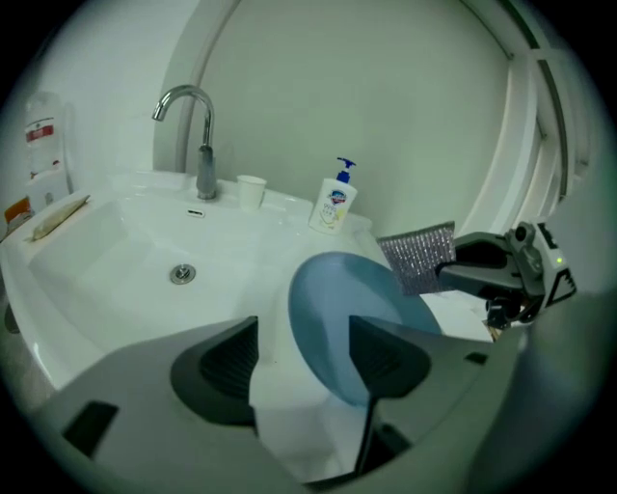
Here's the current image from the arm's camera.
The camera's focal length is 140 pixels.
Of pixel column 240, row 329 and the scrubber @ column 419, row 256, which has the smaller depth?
Pixel column 240, row 329 is closer.
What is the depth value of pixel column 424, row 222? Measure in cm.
About 64 cm.
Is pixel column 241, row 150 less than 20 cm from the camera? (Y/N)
N
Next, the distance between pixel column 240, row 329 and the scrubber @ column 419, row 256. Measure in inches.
approx 7 in
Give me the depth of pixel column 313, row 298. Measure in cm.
Depth: 19 cm.
